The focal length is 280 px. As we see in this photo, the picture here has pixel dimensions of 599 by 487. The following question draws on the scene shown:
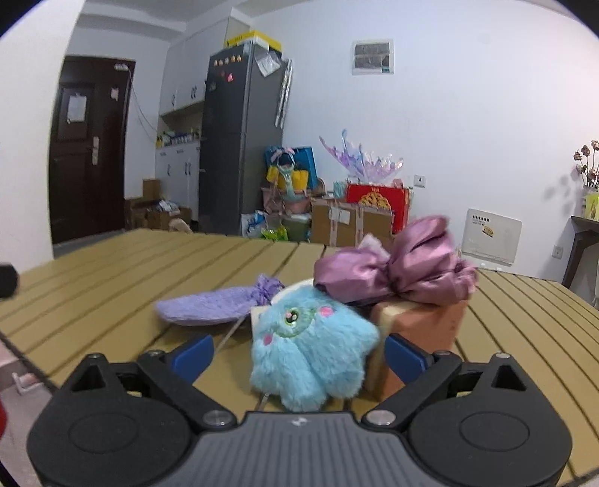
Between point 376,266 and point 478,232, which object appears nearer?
point 376,266

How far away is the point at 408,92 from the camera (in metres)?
1.71

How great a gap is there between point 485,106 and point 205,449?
7.551 feet

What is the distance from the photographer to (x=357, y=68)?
1835mm

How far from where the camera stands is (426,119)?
5.605 ft

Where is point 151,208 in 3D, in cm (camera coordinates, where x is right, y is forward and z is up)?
(-171.2, 278.0, 70.5)

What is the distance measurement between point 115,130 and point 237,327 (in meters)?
3.46

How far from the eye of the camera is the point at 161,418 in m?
0.05

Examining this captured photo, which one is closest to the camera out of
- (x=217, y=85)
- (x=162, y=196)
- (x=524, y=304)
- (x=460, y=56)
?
(x=524, y=304)

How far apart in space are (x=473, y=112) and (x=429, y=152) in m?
0.50

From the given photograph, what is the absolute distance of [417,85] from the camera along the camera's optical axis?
1.65 m

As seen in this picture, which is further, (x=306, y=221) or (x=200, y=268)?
(x=306, y=221)

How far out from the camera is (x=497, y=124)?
142.9cm

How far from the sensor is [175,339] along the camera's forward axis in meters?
0.25

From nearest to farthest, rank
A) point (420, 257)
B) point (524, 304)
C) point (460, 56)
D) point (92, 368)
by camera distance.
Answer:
1. point (92, 368)
2. point (420, 257)
3. point (524, 304)
4. point (460, 56)

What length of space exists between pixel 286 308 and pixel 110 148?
3482 millimetres

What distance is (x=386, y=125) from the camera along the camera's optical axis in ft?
6.17

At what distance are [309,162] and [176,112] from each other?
1.99 m

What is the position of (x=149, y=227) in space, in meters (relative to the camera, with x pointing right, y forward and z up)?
(-1.663, 2.689, 0.469)

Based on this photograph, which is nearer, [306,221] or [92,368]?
[92,368]

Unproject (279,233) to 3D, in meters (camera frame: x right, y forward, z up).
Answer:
(-0.165, 2.056, 0.277)

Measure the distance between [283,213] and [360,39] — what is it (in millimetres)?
1710

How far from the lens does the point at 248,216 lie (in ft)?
6.95
